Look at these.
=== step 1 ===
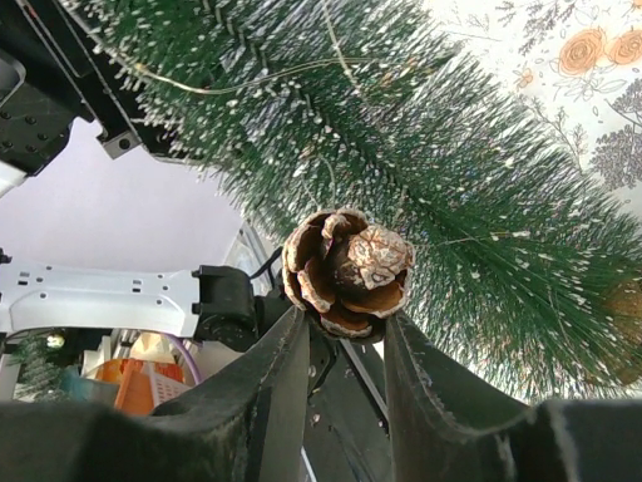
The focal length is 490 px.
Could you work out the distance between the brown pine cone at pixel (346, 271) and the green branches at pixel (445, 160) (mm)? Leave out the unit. 82
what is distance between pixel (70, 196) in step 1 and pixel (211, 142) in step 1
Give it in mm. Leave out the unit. 688
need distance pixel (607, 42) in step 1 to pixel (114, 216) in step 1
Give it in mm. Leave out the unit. 720
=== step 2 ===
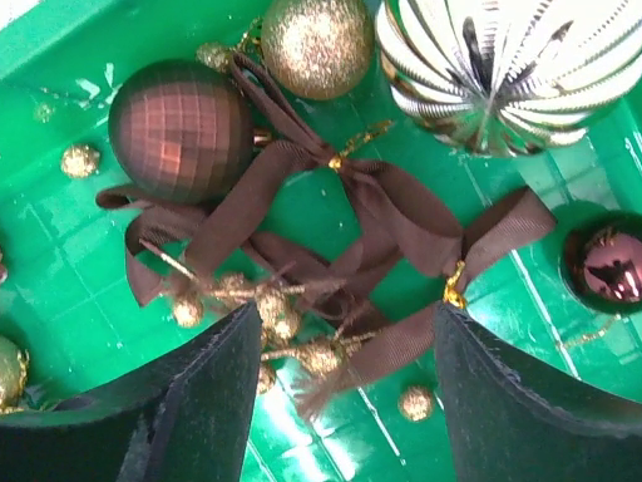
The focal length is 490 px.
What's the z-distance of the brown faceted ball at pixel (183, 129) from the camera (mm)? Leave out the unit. 155
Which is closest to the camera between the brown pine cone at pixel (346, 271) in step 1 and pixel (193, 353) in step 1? brown pine cone at pixel (346, 271) in step 1
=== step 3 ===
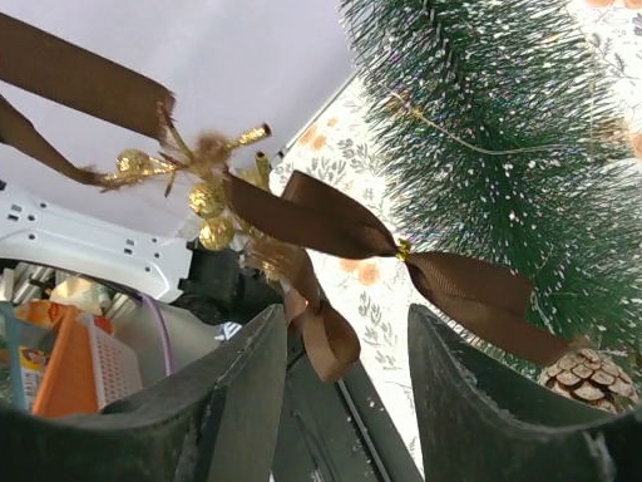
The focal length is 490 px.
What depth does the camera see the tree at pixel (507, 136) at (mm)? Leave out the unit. 183
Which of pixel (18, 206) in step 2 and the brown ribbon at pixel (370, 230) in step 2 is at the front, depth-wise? brown ribbon at pixel (370, 230) in step 2
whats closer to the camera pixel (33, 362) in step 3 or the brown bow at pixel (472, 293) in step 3 brown bow at pixel (472, 293) in step 3
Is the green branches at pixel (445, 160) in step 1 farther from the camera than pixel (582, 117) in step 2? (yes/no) Yes.
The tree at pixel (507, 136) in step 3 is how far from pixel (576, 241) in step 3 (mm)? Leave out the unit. 62
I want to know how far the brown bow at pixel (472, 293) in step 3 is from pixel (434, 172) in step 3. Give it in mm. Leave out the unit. 49
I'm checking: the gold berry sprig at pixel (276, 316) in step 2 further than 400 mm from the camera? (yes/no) No.
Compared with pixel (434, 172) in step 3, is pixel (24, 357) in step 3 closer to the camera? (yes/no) No.
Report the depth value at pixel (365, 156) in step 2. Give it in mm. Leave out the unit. 191
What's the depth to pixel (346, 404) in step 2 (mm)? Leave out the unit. 209
